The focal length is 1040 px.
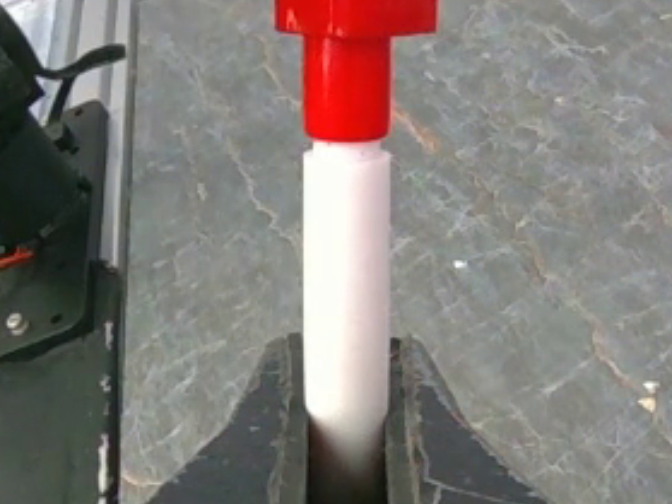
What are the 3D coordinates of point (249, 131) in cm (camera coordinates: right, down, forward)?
(-4.7, -6.6, 57.4)

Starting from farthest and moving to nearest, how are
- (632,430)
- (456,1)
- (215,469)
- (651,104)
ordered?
(456,1)
(651,104)
(632,430)
(215,469)

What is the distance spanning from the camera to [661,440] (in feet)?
1.150

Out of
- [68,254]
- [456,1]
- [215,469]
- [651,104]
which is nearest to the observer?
[215,469]

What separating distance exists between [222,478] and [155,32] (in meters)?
0.640

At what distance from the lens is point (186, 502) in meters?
0.088

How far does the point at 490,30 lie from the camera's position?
556mm

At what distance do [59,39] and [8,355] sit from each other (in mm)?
317

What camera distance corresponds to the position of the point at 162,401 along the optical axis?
45.5 cm

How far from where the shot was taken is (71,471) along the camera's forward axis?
0.445 meters

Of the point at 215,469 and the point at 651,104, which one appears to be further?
the point at 651,104

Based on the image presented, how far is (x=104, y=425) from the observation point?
458 mm

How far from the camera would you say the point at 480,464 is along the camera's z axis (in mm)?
96

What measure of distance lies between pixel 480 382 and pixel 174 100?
31.2cm

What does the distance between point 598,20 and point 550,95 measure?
5.9 cm

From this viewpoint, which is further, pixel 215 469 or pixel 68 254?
pixel 68 254

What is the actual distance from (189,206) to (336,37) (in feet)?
1.491

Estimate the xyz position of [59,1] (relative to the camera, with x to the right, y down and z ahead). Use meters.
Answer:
(-0.210, -0.191, 0.795)

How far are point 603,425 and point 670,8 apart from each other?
0.245 m

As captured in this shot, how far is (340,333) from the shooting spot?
0.356 ft

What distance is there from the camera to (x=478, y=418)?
1.266 feet

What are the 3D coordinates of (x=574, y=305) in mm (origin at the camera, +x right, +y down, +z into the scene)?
(94, 21, 406)
